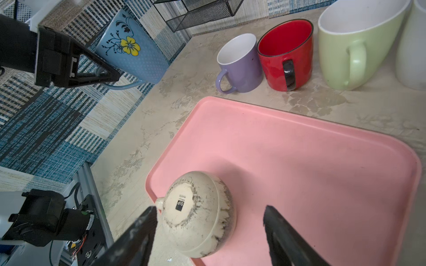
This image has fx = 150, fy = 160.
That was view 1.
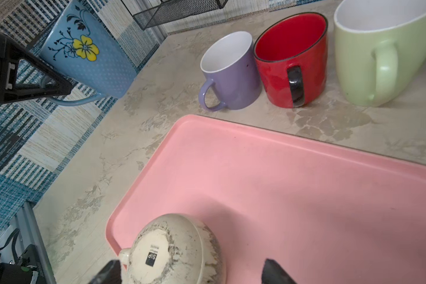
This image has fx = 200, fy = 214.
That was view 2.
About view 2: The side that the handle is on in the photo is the right.
